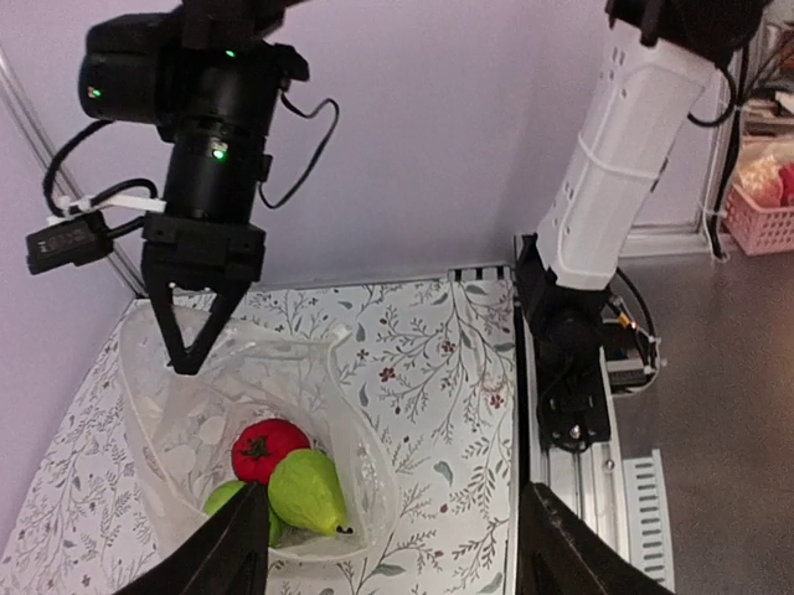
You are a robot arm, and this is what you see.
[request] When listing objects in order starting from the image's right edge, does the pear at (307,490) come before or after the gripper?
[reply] after
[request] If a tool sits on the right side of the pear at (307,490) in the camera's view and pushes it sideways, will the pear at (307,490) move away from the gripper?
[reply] yes
